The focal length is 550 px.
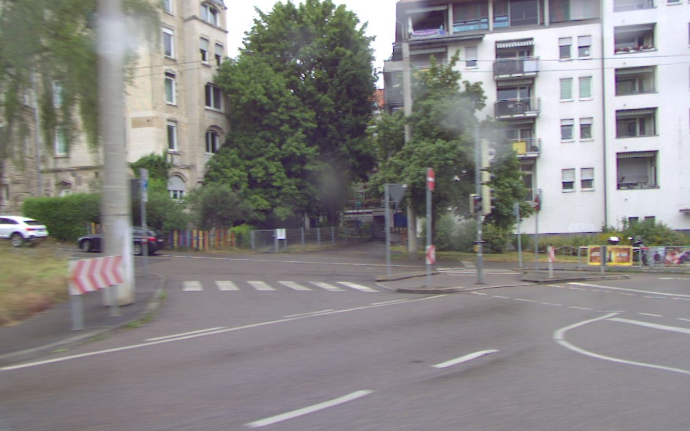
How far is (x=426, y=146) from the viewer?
27269mm

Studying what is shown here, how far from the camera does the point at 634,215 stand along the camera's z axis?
4037 centimetres

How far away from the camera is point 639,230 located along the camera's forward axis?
38267 millimetres

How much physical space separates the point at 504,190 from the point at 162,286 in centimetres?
2236

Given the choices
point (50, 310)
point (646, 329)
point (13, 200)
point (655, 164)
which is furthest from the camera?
point (655, 164)

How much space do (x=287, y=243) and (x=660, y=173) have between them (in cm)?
2606

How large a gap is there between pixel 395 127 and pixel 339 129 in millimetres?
14386

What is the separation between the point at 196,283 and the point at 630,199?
35.2m

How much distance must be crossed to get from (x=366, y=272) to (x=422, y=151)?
9160 mm

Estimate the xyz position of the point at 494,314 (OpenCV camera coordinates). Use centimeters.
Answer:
(260, 169, 1002)

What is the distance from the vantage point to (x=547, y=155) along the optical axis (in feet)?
136

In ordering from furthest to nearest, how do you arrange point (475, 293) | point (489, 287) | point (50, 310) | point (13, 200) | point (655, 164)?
point (655, 164) > point (13, 200) > point (489, 287) > point (475, 293) > point (50, 310)

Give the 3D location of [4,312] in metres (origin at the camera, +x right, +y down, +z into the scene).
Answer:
(-5.43, 1.48, 8.31)

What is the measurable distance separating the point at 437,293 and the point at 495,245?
86.3ft

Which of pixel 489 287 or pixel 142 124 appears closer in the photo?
pixel 489 287

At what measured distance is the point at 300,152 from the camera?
42.1 metres

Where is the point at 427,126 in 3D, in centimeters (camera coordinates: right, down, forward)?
(482, -506, 3390)

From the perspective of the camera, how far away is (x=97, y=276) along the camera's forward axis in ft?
28.3

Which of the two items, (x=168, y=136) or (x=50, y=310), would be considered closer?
(x=50, y=310)

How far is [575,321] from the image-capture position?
9562mm

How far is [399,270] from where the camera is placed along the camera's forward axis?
1984cm

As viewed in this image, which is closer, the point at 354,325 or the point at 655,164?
the point at 354,325

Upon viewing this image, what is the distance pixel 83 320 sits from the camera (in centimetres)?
818
